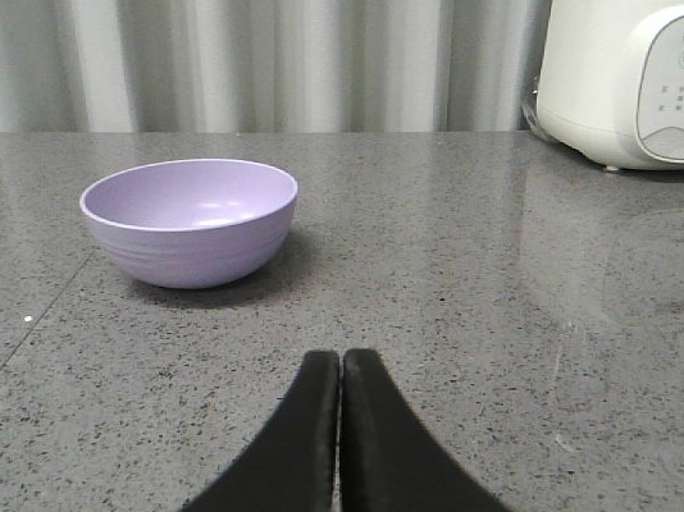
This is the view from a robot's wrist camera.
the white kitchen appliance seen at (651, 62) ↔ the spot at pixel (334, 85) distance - 13.8 inches
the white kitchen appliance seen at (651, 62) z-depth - 21.2 inches
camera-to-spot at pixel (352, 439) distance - 3.6 inches
